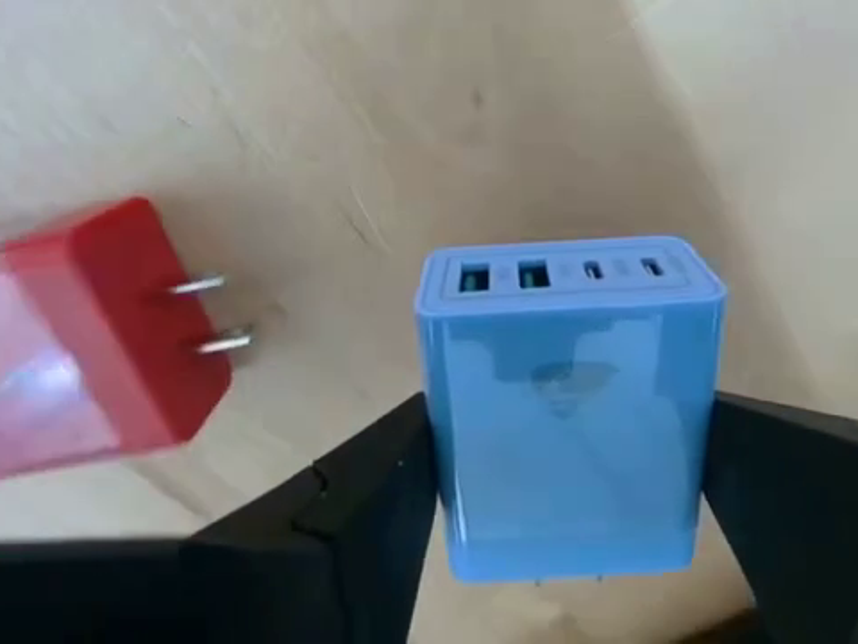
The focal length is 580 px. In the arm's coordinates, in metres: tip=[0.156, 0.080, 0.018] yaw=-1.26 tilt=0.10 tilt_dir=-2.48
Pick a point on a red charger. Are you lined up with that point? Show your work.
Red charger: at (65, 340)
Going straight down, the gripper lands at: (574, 418)
Gap right in the picture ≈ -0.089 m
Gap up in the picture ≈ 0.018 m
Picture right, in the arm's axes = (cos(yaw), sin(yaw)) = (cos(-1.26), sin(-1.26)) = (0.306, -0.952)
Picture up, in the arm's axes = (-sin(yaw), cos(yaw)) = (0.952, 0.306)
Move = gap right * picture right + gap up * picture up = -0.089 * (0.306, -0.952) + 0.018 * (0.952, 0.306) = (-0.010, 0.090) m
New position = tip + move = (0.156, 0.080) + (-0.010, 0.090) = (0.146, 0.170) m
Length of the move = sqrt((-0.010)^2 + 0.090^2) = 0.091 m
Lined up (within 0.02 m)? 0.091 >= 0.02, so no
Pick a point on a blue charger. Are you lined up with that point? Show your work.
Blue charger: at (567, 410)
Going straight down, the gripper lands at: (574, 418)
Gap right in the picture ≈ -0.003 m
Gap up in the picture ≈ 0.013 m
Picture right, in the arm's axes = (cos(yaw), sin(yaw)) = (cos(-1.26), sin(-1.26)) = (0.306, -0.952)
Picture up, in the arm's axes = (-sin(yaw), cos(yaw)) = (0.952, 0.306)
Move = gap right * picture right + gap up * picture up = -0.003 * (0.306, -0.952) + 0.013 * (0.952, 0.306) = (0.011, 0.007) m
New position = tip + move = (0.156, 0.080) + (0.011, 0.007) = (0.167, 0.087) m
Length of the move = sqrt(0.011^2 + 0.007^2) = 0.013 m
Lined up (within 0.02 m)? 0.013 < 0.02, so yes
